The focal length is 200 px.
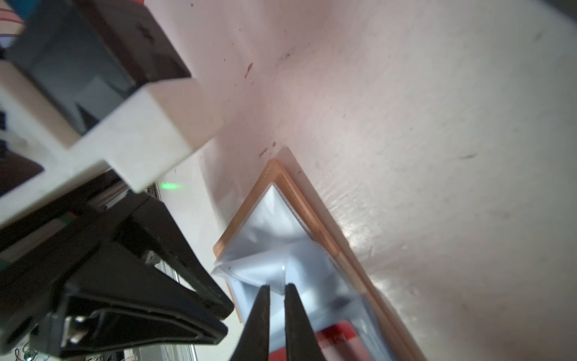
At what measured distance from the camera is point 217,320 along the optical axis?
113mm

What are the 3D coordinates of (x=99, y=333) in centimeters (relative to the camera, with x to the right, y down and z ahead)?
(-9.2, 7.4, 10.4)

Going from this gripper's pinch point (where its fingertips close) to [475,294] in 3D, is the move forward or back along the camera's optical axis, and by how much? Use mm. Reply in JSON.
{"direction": "back", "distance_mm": 31}

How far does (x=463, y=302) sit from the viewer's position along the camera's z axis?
0.065 m

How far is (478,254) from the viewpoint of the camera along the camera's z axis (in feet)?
0.204

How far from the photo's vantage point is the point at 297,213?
108mm

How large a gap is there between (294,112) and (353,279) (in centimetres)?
8.4

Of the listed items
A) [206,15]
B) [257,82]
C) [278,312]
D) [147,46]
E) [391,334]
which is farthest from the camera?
[206,15]

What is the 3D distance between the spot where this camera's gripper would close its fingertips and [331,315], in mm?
26

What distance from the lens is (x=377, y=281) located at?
8.4 cm

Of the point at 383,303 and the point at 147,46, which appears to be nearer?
the point at 147,46

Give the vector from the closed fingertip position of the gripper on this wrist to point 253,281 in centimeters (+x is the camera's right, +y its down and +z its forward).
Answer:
(-1.2, 0.1, 1.6)

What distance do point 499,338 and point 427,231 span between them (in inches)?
1.26

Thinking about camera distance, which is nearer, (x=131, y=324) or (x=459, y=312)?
(x=459, y=312)

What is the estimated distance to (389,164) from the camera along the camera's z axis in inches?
3.10

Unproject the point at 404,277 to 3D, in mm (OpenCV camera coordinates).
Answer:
(49, 35, 77)

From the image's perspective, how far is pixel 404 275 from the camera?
7.7 cm

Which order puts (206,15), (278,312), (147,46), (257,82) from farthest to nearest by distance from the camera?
(206,15) → (257,82) → (278,312) → (147,46)

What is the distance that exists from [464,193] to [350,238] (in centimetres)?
4.4

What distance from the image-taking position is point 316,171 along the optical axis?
0.103 metres

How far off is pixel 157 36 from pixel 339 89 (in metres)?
0.072

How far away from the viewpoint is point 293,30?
0.362 feet

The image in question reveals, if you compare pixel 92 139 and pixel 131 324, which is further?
pixel 131 324

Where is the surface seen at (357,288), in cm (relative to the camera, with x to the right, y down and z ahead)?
(3.5, 4.4, 8.8)

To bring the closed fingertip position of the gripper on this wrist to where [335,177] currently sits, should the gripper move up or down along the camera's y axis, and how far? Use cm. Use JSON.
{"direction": "up", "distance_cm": 5.2}

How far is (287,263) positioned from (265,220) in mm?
28
